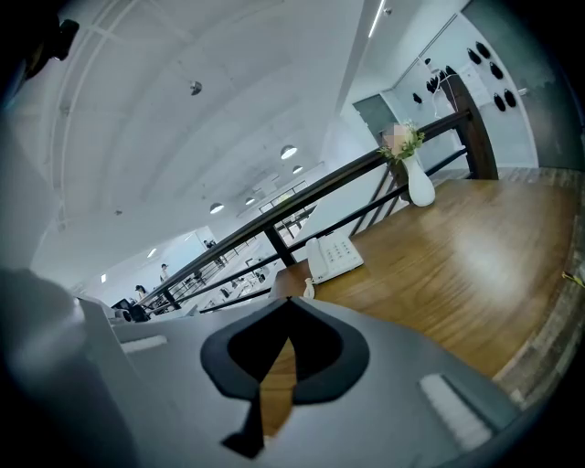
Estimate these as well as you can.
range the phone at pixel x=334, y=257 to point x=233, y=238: 0.73 meters
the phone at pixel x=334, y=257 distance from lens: 0.54 meters
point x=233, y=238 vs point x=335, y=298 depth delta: 0.53 meters
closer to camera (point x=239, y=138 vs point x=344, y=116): Point x=344, y=116
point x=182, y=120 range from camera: 2.43 meters
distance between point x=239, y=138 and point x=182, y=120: 1.74 meters
